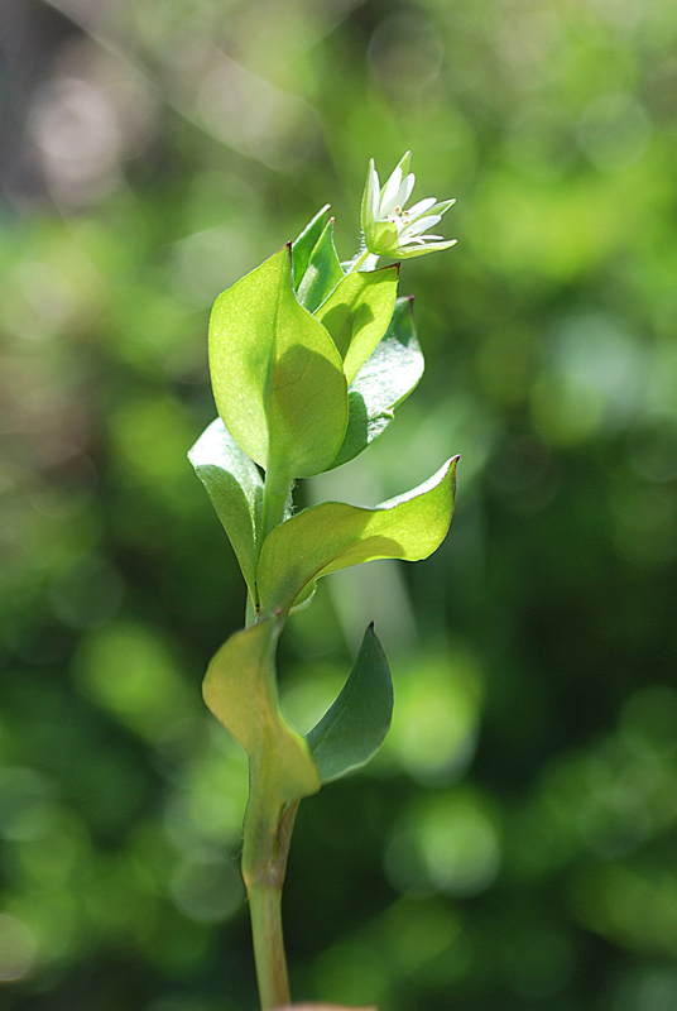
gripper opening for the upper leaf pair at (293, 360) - 1.2 cm.
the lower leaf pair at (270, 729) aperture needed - 1.5 cm.
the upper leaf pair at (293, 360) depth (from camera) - 10.7 cm.
